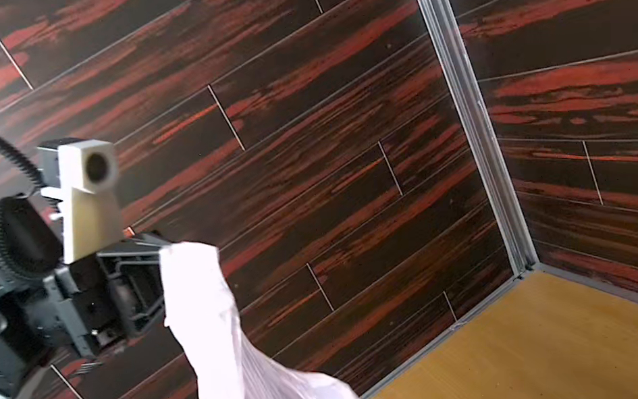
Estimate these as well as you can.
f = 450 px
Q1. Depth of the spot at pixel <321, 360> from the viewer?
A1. 35.0 in

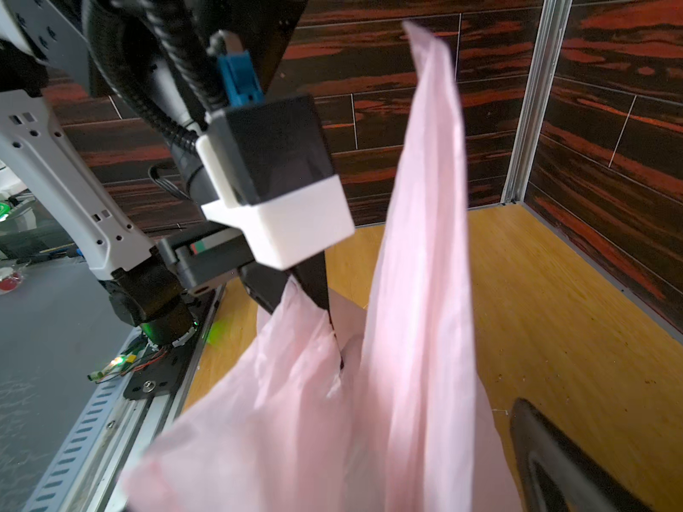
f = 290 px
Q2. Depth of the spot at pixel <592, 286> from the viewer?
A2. 17.7 in

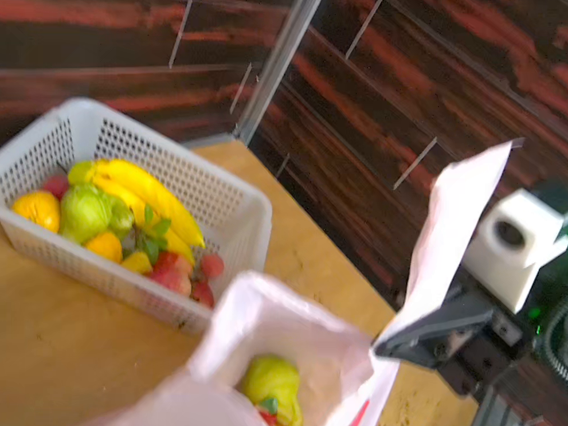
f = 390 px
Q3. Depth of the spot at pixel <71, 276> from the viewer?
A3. 18.6 in

